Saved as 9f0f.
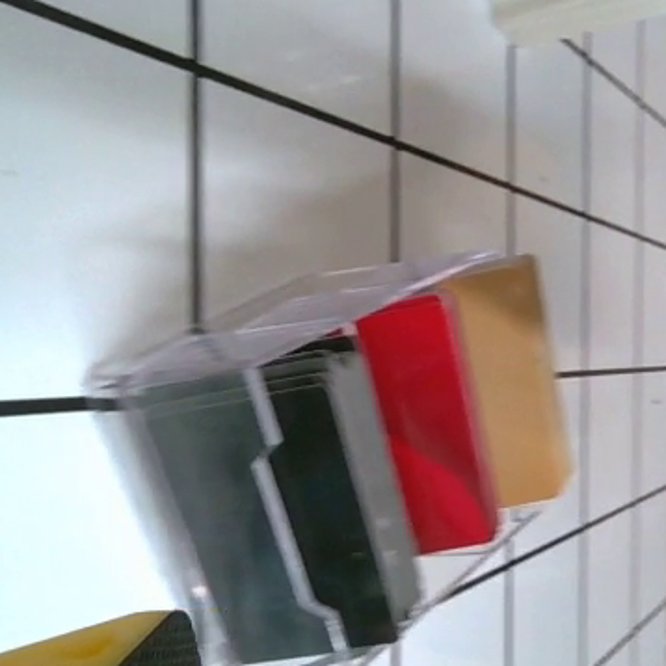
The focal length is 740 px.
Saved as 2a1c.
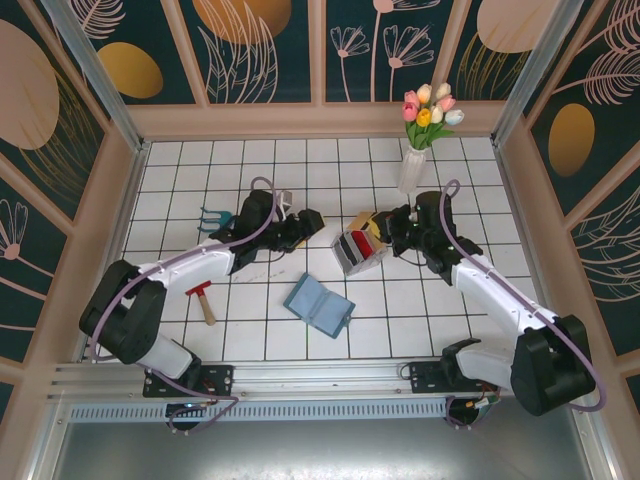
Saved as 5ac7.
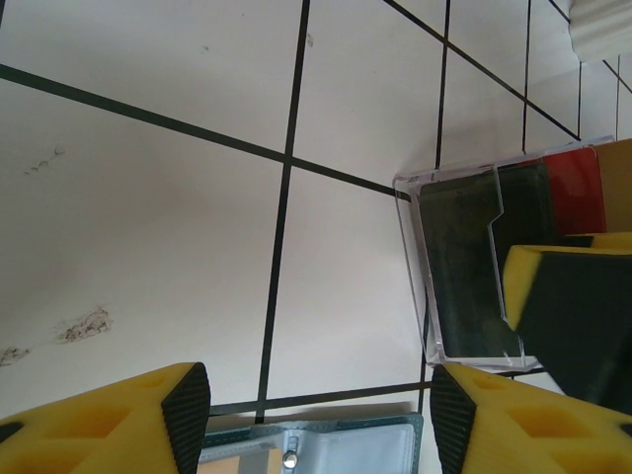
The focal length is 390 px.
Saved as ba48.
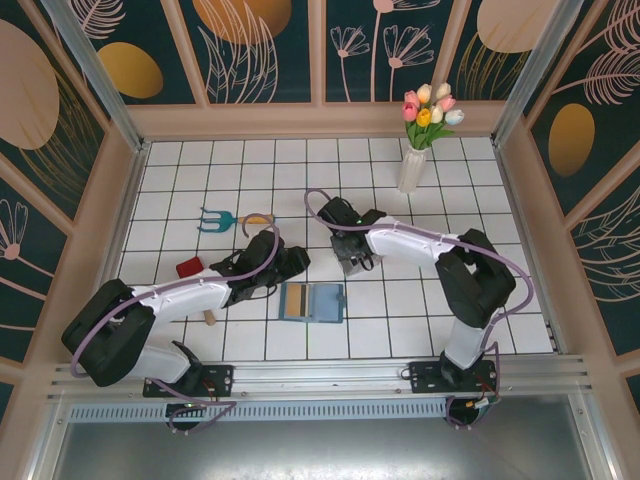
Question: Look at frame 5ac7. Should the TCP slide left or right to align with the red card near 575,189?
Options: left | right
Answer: right

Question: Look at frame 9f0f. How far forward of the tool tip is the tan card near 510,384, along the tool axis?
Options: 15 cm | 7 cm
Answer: 15 cm

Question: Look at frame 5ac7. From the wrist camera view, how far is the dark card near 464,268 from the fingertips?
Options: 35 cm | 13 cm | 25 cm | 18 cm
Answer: 13 cm

